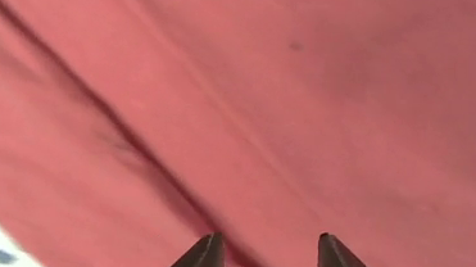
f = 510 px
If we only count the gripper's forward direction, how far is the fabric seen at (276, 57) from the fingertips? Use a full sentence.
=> Moving straight along its axis, the tool tip reaches the level of the fabric seen at (276, 57) after 3.3 in.
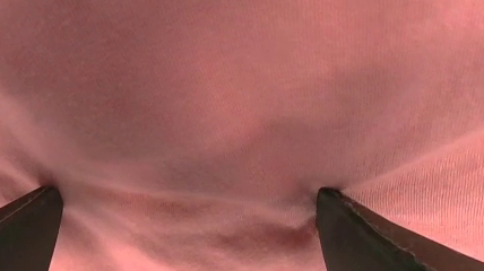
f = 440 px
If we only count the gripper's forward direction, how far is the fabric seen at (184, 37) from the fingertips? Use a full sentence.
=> Moving straight along its axis, the tool tip reaches the level of the fabric seen at (184, 37) after 0.5 in.
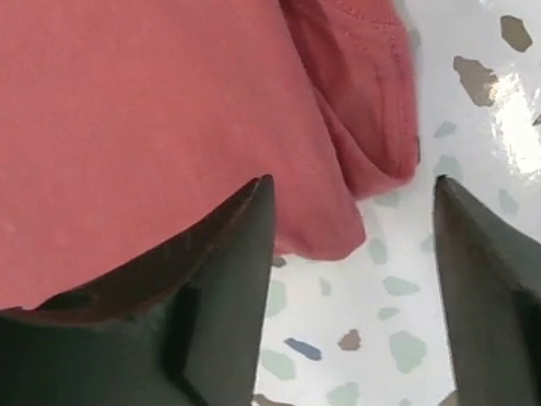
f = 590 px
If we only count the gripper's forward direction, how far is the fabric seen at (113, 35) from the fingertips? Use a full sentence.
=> Moving straight along its axis, the tool tip reaches the level of the fabric seen at (113, 35) after 2.7 in.
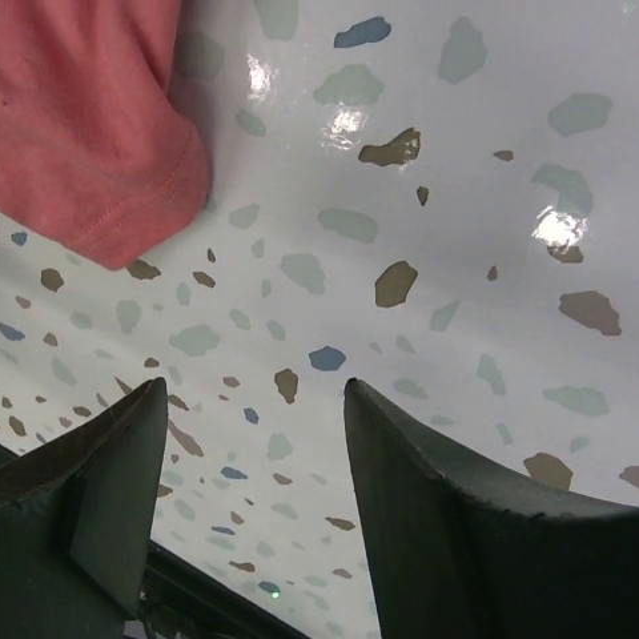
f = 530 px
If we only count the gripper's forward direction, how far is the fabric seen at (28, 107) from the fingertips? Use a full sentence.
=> Moving straight along its axis, the tool tip reaches the level of the fabric seen at (28, 107) after 2.7 in.
